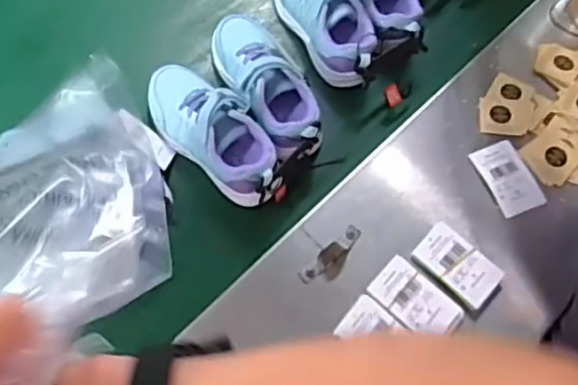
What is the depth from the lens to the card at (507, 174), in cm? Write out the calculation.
Opposite edges: (487, 146), (527, 210)
Actual size across the line of sight: about 8.1 cm
Size in pixels = sqrt((527 - 487)^2 + (210 - 146)^2) = 75 px
Focal length: about 630 px
Distance from the camera = focal length * actual size / size in pixels = 630 * 8.1 / 75 = 68.0 cm
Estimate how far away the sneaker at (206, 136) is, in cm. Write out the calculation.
Opposite edges: (152, 73), (279, 186)
Actual size across the line of sight: about 18.2 cm
Size in pixels = sqrt((279 - 152)^2 + (186 - 73)^2) = 170 px
Distance from the camera = focal length * actual size / size in pixels = 630 * 18.2 / 170 = 67.4 cm
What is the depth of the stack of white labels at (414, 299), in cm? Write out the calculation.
Opposite edges: (381, 270), (451, 331)
Actual size across the line of sight: about 9.0 cm
Size in pixels = sqrt((451 - 381)^2 + (331 - 270)^2) = 93 px
Distance from the camera = focal length * actual size / size in pixels = 630 * 9.0 / 93 = 61.0 cm
